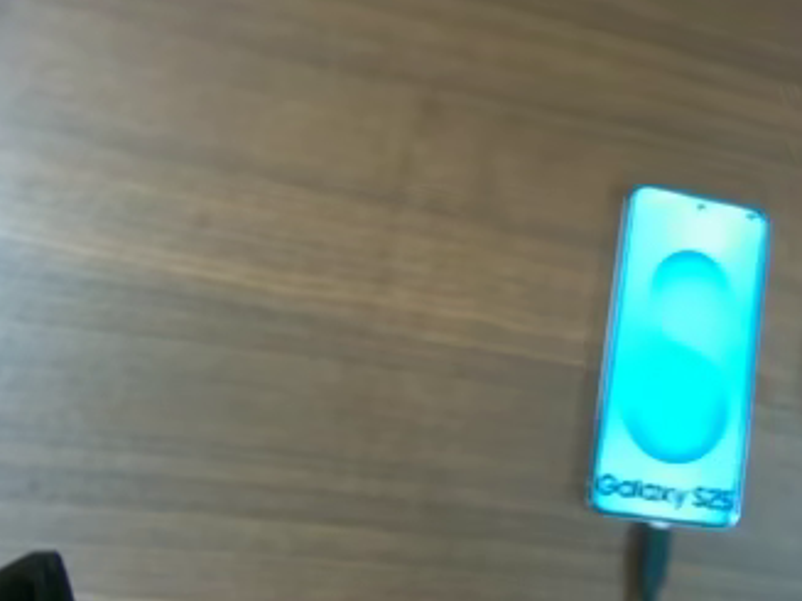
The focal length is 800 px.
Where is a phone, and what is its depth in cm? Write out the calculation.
Pixel: (675, 396)
Opposite edges: (663, 522), (696, 197)
Size in pixels = √((696 - 663)² + (522 - 197)²) = 327 px
True size ≈ 14.5 cm
Depth = focal length × true size / size in pixels = 800 × 14.5 / 327 = 35.5 cm
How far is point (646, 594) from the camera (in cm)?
34.7
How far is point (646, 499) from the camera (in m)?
0.343
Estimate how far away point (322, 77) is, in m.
0.334
